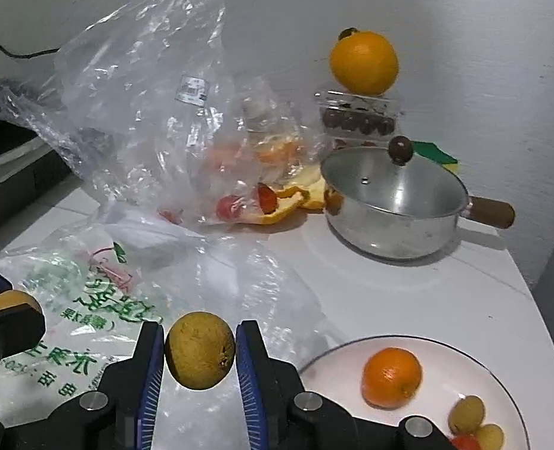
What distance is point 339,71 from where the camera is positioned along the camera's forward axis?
47.4 cm

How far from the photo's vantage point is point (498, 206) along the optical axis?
35.8 centimetres

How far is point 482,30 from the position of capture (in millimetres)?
498

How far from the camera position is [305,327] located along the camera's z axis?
218mm

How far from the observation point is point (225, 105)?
0.37 meters

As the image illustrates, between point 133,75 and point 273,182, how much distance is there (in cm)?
20.5

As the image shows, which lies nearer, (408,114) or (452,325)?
(452,325)

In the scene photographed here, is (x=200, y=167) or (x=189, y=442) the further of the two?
(x=200, y=167)

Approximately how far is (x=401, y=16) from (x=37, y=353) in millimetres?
661

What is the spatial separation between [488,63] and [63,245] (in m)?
0.69

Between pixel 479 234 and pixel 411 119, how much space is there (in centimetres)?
26.5

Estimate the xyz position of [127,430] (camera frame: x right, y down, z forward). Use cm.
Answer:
(-3.0, 4.5, 6.6)

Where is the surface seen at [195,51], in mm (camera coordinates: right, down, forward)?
(-77, -183, 348)

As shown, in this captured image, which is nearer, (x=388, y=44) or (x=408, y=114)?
(x=388, y=44)

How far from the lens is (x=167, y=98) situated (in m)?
0.35

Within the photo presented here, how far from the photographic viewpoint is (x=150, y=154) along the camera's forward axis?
0.36 metres

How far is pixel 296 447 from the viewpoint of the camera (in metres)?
0.07
